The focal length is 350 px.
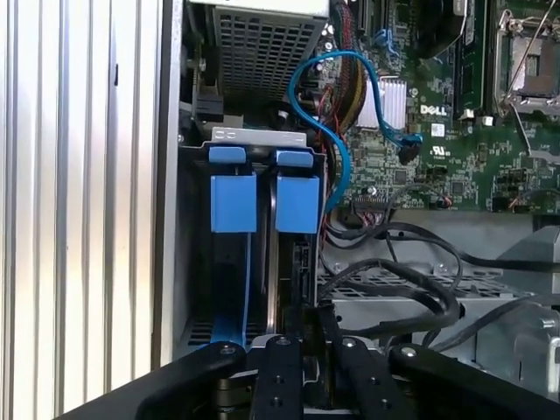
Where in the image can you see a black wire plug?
[325,313]

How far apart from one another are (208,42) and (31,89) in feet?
0.63

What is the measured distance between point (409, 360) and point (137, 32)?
32.2 cm

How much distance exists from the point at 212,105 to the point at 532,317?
21.3cm

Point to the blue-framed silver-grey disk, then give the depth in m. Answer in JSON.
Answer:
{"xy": [298, 202], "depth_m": 0.163}

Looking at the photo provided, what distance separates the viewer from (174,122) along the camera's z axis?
0.479 feet

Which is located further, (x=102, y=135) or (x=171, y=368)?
(x=102, y=135)

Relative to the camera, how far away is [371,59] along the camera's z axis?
30.8 cm

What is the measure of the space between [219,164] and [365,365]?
106mm

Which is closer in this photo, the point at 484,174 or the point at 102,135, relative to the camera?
the point at 102,135

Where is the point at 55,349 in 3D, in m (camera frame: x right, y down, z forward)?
(-0.185, 0.111, 0.283)

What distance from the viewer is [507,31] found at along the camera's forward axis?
1.073 feet

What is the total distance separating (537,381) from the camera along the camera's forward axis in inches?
7.49

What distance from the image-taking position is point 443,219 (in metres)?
0.34

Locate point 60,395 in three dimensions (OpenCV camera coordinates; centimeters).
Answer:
(-18.1, 15.0, 28.3)

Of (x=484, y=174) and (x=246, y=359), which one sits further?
(x=484, y=174)

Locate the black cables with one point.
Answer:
[423,281]

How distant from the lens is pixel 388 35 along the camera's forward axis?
0.30m

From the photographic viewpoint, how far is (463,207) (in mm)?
328

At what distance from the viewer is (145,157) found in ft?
0.97
